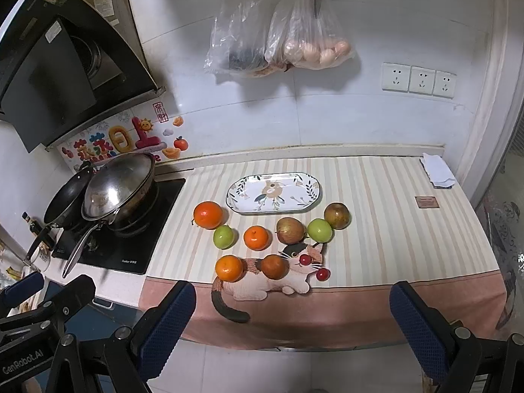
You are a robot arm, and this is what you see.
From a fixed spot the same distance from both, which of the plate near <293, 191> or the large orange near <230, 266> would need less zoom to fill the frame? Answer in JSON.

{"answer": "the plate"}

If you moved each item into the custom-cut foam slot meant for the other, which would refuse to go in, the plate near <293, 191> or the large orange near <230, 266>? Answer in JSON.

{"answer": "the plate"}

